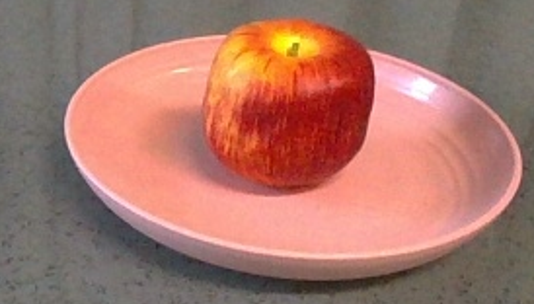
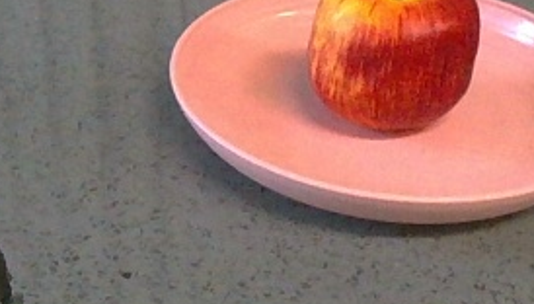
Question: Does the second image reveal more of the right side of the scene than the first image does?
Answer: no

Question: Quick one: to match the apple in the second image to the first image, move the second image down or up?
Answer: down

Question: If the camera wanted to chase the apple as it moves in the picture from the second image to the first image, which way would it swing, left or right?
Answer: left

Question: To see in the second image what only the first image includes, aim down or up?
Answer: up

